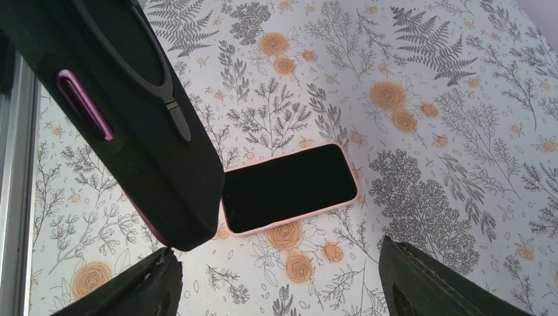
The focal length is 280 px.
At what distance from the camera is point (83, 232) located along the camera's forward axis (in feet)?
0.998

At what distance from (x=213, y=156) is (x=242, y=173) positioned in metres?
0.190

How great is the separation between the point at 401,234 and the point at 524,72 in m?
0.296

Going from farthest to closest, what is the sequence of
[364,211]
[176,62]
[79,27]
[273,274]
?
1. [176,62]
2. [364,211]
3. [273,274]
4. [79,27]

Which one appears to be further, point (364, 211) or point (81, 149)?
point (81, 149)

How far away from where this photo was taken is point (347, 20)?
41.7 centimetres

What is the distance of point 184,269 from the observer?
291 mm

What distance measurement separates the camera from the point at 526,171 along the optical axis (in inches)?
13.07

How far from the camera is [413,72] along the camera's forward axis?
383mm

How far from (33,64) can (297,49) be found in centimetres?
36.5

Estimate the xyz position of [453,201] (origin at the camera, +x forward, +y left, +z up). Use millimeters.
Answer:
(319, -197, -46)

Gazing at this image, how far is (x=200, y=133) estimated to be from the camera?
125 millimetres

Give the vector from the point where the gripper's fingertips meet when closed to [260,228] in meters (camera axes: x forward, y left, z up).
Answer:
(0.202, 0.022, -0.038)

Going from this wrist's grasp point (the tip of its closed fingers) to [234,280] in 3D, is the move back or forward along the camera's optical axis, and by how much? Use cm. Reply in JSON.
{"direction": "forward", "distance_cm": 19.2}

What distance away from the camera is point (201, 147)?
0.390 ft

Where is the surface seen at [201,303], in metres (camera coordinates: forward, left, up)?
(0.280, 0.079, -0.142)

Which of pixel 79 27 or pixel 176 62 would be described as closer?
pixel 79 27

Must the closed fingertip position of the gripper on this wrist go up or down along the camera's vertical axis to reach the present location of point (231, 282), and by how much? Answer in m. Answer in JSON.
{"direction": "down", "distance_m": 0.090}

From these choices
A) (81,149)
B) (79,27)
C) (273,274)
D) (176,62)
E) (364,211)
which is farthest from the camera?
(176,62)

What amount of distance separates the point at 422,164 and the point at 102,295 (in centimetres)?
34.4

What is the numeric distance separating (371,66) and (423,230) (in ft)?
0.730

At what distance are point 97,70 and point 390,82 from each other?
0.371 m

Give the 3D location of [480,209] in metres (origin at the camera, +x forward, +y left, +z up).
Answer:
(0.315, -0.225, -0.055)

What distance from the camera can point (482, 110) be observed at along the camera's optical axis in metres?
0.362

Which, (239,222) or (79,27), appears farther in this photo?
(239,222)

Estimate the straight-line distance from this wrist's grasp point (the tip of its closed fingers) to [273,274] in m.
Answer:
0.212

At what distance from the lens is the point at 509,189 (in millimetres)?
324
